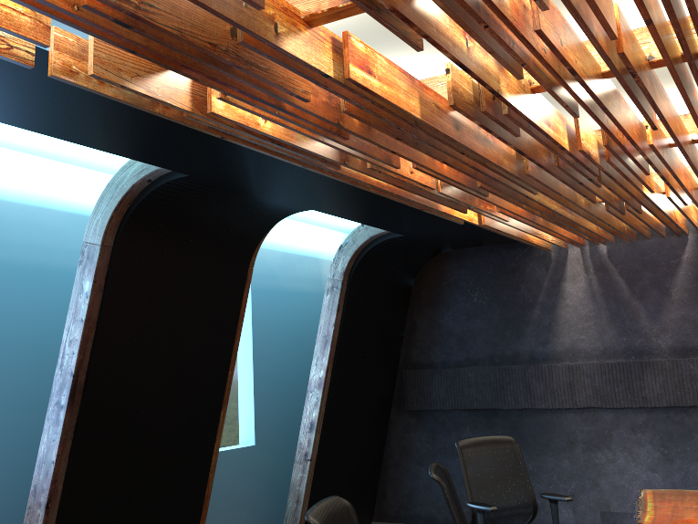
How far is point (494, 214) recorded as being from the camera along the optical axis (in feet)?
20.9

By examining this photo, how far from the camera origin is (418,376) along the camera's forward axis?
30.9 feet

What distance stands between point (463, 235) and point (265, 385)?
2.70 m

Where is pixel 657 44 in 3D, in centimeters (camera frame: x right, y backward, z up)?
(114, -296, 81)

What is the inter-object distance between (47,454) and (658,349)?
5.85m

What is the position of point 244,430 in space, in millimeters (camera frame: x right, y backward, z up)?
(-1112, -8636, -1759)

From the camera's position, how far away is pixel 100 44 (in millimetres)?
2974

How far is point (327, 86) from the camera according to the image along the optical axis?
10.7ft

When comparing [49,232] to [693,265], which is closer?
[49,232]

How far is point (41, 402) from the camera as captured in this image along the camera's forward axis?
6170mm

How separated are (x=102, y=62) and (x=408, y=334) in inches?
274

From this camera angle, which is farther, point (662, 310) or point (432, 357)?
point (432, 357)

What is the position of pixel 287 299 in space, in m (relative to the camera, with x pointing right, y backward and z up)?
(-0.72, -9.40, -0.43)

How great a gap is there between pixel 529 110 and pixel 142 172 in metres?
2.56

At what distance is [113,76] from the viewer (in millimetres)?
3022

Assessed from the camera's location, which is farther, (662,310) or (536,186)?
(662,310)

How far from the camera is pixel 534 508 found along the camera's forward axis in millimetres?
6356

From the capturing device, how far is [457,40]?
304 cm

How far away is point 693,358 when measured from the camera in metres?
8.08

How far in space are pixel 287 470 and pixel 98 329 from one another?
4.26m

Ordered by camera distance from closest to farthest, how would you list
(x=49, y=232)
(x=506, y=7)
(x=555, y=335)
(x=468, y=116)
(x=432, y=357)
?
(x=506, y=7) → (x=468, y=116) → (x=49, y=232) → (x=555, y=335) → (x=432, y=357)

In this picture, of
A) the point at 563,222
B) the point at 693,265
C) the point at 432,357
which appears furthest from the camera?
the point at 432,357

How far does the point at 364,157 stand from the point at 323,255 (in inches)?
230
